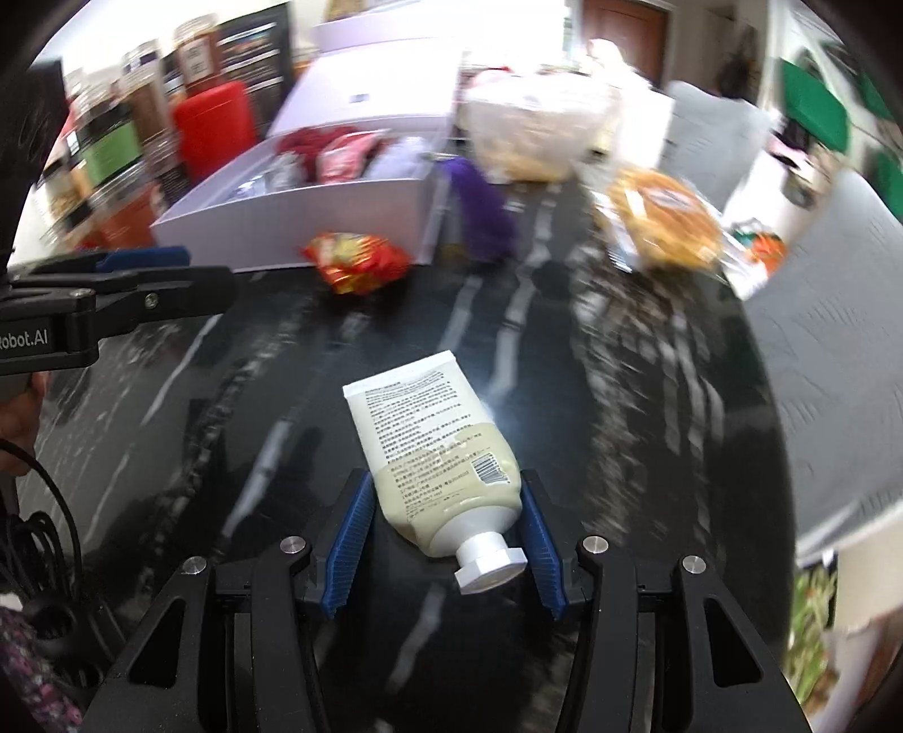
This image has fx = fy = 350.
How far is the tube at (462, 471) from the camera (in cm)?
11.6
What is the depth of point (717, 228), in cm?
17.5
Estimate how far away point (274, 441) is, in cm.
14.0
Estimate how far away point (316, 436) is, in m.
0.142
